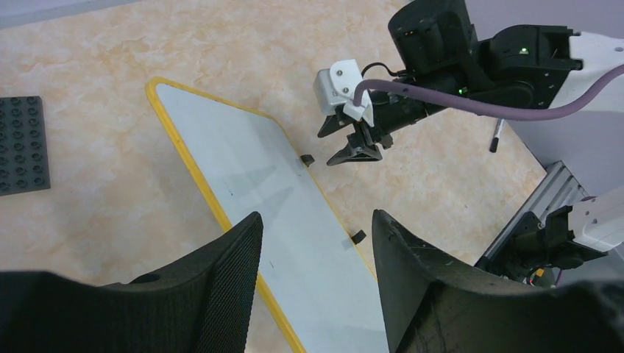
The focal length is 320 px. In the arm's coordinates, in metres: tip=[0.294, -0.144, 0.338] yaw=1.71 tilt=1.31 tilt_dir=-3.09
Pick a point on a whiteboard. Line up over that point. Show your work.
Whiteboard: pixel (317, 276)
Where the gripper would land: (270, 258)
Error right in the picture: about 0.055 m
Error up in the picture: about -0.005 m
Picture right, in the arm's axes = (cos(yaw), sin(yaw)) = (cos(1.71), sin(1.71)) = (-0.139, 0.990)
Picture up, in the arm's axes = (-sin(yaw), cos(yaw)) = (-0.990, -0.139)
Move = error right * picture right + error up * picture up = 0.055 * (-0.139, 0.990) + (-0.005) * (-0.990, -0.139) = (-0.003, 0.055) m
New position = tip + move = (0.294, -0.144) + (-0.003, 0.055) = (0.291, -0.089) m
Length of the move = sqrt((-0.003)^2 + 0.055^2) = 0.055 m
Already lined up (within 0.02 m)? 0.055 >= 0.02, so no
